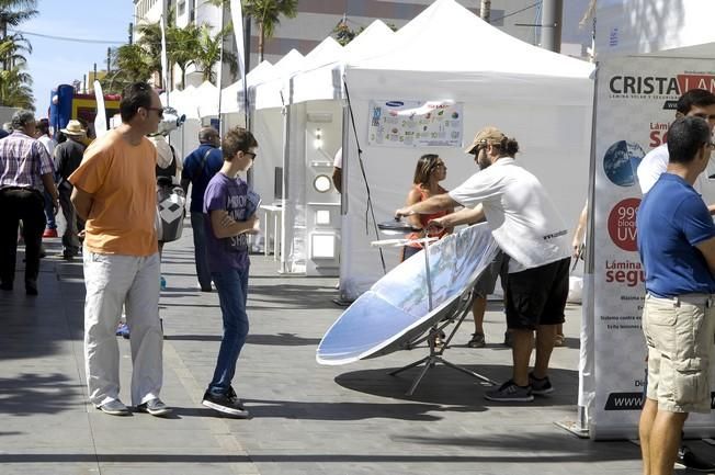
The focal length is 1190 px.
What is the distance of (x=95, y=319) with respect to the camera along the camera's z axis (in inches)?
283

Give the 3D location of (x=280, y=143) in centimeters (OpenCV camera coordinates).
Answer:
(-126, -154, 1939)

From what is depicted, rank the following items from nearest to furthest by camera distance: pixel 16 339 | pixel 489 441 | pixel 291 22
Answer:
pixel 489 441 → pixel 16 339 → pixel 291 22

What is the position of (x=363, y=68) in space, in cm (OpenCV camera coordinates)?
(7, -182, 1286)

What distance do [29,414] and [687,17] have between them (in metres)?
4.50

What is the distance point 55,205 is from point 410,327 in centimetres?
665

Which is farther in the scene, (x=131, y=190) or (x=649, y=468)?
(x=131, y=190)

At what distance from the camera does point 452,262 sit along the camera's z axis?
27.7ft

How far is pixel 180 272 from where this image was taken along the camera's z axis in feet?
53.8

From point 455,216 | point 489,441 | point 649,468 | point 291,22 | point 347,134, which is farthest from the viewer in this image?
point 291,22

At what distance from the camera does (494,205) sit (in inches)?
323

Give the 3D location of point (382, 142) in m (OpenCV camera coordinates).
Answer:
(0.28, -1.06, 13.28)

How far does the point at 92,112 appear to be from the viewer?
37.2 metres

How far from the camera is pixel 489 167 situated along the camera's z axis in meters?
8.38

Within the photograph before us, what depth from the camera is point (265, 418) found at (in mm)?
7441

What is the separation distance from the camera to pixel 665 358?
5641 mm

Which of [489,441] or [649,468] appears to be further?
[489,441]

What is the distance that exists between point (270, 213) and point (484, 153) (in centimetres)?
1080

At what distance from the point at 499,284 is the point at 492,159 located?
5.79 meters

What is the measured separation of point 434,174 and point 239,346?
3.61 meters

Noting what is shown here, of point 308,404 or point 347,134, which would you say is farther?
point 347,134

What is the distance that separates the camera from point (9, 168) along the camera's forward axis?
510 inches

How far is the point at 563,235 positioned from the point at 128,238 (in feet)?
9.92
